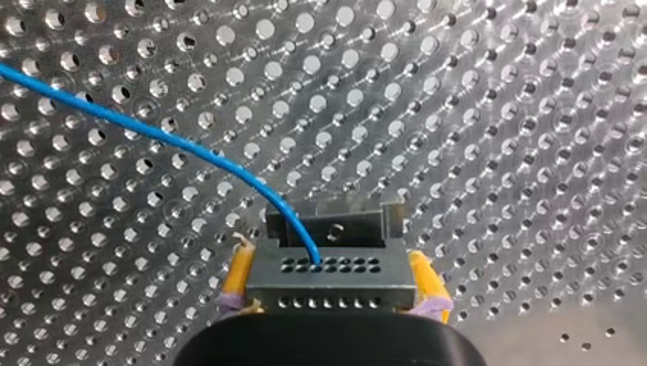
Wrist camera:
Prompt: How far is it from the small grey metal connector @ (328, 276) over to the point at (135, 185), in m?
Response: About 0.181 m.

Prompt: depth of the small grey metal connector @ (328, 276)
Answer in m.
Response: About 0.113 m.

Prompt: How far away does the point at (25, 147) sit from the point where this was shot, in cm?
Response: About 24.8 cm.

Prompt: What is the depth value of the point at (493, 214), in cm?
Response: About 26.5 cm.

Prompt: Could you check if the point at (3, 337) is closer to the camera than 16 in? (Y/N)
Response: Y.

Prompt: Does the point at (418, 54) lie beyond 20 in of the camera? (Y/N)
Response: N.

